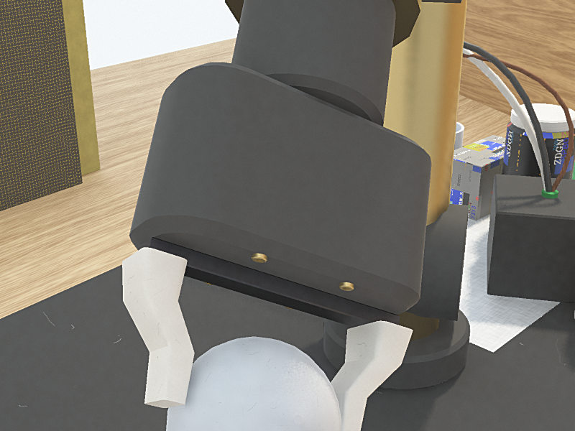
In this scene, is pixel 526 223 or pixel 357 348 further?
pixel 526 223

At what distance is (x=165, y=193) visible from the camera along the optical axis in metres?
0.254

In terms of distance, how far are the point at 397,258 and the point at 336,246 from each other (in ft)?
0.082

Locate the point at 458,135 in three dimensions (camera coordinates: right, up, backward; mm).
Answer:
(235, 110, -1107)

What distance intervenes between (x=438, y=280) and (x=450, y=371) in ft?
0.315

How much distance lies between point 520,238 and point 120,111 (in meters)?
4.338

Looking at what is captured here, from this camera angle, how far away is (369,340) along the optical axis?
0.948 feet

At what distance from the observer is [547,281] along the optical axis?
84.7 centimetres

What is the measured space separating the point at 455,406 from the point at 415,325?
0.077m

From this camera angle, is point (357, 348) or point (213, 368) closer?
point (213, 368)

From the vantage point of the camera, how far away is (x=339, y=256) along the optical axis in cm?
26.8

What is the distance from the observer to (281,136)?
26.9 cm

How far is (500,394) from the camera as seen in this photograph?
70.7 cm

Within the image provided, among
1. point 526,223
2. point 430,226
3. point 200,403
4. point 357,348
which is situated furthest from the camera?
point 526,223

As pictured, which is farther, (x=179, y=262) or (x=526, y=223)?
(x=526, y=223)

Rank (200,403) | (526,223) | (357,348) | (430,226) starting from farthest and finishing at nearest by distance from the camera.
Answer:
(526,223) → (430,226) → (357,348) → (200,403)

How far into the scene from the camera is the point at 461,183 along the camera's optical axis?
1.050 meters

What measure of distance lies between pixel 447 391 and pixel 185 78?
51.4 cm

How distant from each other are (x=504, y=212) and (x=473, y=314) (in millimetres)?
110

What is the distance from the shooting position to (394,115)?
2.172ft

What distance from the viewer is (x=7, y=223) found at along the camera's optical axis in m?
3.396

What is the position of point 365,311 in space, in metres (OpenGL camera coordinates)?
(0.028, -0.035, -0.291)

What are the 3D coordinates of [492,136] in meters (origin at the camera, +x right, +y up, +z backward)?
(0.289, 0.112, -1.135)
